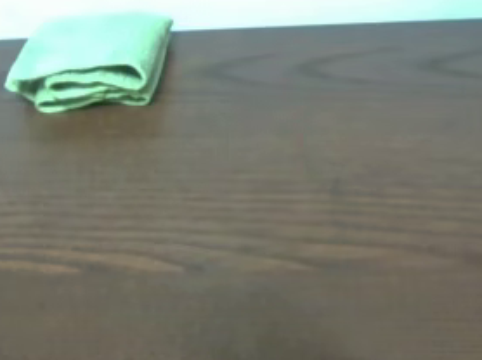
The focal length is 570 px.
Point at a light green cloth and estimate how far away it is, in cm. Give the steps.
Location: (89, 61)
Opposite edges: (11, 68), (163, 56)
Span in the image = √((163 - 11)² + (68 - 56)²) = 152 px
Actual span ≈ 12.9 cm
Depth = focal length · actual span / span in the image = 570 · 12.9 / 152 = 48.4 cm
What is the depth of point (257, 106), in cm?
46.7
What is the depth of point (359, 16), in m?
0.60
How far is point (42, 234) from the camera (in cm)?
36.3
